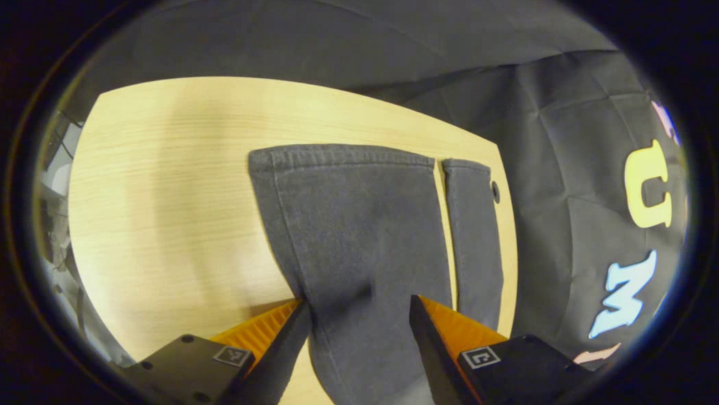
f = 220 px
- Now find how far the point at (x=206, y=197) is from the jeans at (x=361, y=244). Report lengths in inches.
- 5.5 in
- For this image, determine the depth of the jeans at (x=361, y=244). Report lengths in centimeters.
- 19.4 cm
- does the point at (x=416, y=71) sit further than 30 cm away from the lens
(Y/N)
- Y
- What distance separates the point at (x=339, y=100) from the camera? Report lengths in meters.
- 0.226 m
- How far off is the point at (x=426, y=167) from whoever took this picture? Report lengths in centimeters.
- 28.6 cm
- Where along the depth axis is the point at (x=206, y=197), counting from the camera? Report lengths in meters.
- 0.131 m
